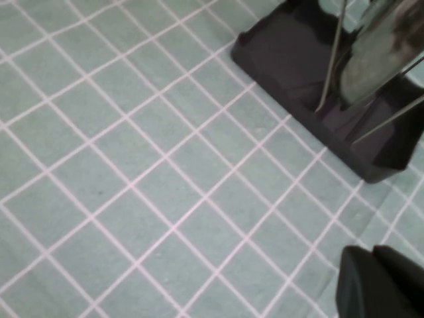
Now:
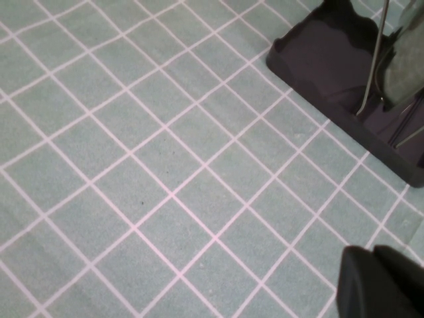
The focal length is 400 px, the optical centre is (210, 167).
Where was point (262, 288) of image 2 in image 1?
[216, 277]
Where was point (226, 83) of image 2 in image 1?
[190, 75]
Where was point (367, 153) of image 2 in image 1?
[324, 149]
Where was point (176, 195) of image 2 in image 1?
[135, 185]
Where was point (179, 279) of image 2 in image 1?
[136, 268]
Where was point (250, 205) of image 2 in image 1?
[209, 197]
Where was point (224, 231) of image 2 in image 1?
[182, 222]
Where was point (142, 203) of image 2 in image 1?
[100, 192]
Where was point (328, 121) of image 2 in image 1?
[289, 116]
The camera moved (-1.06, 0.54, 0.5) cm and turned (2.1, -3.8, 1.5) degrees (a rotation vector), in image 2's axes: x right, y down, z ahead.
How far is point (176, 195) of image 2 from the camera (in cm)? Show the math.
Same point in image 1: (135, 185)
Lens distortion: small
Corrected for the turn = (135, 185) rotated by (-2.1, 3.8, -1.5) degrees = (163, 201)
Shift in x = 163 - 176 = -13 px
Pixels from centre = 163 - 210 = -47 px
Depth = (focal length * move right - pixels from centre * move ahead) / shift = (400 * (-1.06) - (-47) * 0.5) / (-13) = (-424 - (-23.5)) / (-13) = -400.5 / (-13) = 30.8 cm
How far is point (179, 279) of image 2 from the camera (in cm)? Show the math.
Same point in image 1: (136, 268)
Lens distortion: small
Corrected for the turn = (136, 268) rotated by (-2.1, 3.8, -1.5) degrees = (165, 284)
Shift in x = 165 - 179 = -14 px
Pixels from centre = 165 - 210 = -45 px
Depth = (focal length * move right - pixels from centre * move ahead) / shift = (400 * (-1.06) - (-45) * 0.5) / (-14) = (-424 - (-22.5)) / (-14) = -401.5 / (-14) = 28.7 cm
